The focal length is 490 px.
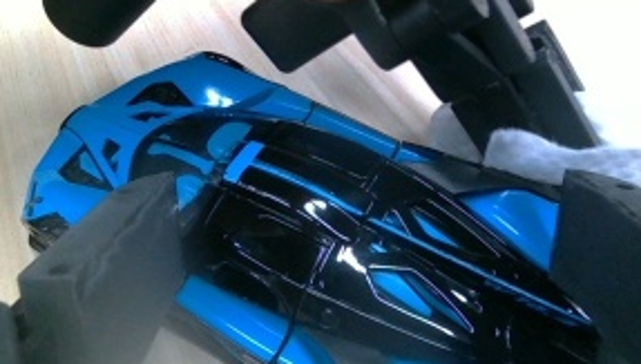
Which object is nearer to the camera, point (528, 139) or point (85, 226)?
point (85, 226)

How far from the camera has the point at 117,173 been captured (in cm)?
11.9

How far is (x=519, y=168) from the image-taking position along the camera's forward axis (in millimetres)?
110

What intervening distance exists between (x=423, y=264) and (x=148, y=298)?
5.1 cm

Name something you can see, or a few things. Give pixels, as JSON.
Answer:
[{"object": "wipe", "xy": [566, 159]}]

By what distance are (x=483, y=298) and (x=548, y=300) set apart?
0.012 m

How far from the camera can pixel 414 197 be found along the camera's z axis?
0.104m

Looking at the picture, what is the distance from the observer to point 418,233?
9.8cm

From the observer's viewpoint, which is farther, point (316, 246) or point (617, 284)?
point (316, 246)

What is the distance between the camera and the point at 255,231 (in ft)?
0.322

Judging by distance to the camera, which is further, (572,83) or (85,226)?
(572,83)

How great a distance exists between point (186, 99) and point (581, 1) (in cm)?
16.3

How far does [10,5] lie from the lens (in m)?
0.193

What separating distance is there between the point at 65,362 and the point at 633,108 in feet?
0.575

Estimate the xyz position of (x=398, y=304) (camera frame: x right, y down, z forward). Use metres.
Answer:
(0.015, 0.023, 0.093)

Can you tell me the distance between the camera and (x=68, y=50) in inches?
6.99

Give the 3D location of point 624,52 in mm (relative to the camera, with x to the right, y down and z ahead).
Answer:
(112, -48, 176)

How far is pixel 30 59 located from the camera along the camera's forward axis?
17.5cm
